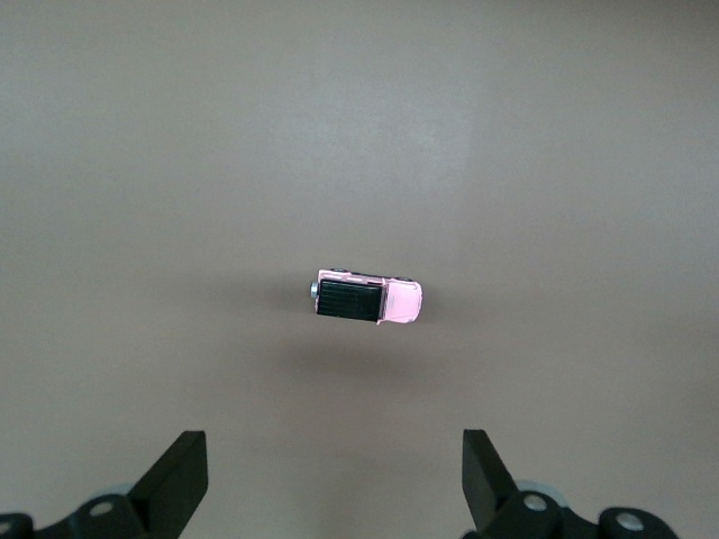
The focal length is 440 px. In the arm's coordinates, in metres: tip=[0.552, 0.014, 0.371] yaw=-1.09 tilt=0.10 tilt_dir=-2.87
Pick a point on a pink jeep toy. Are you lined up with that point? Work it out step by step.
Pink jeep toy: pixel (345, 294)
Where the gripper would land: (361, 266)
Error right in the picture ~ -0.017 m
Error up in the picture ~ -0.022 m
Picture right, in the arm's axes = (cos(yaw), sin(yaw)) = (cos(-1.09), sin(-1.09)) = (0.462, -0.887)
Picture up, in the arm's axes = (-sin(yaw), cos(yaw)) = (0.887, 0.462)
Move = error right * picture right + error up * picture up = -0.017 * (0.462, -0.887) + (-0.022) * (0.887, 0.462) = (-0.027, 0.005) m
New position = tip + move = (0.552, 0.014) + (-0.027, 0.005) = (0.525, 0.019) m
Length of the move = sqrt((-0.027)**2 + 0.005**2) = 0.027 m
Lined up (within 0.02 m)? 0.027 >= 0.02, so no
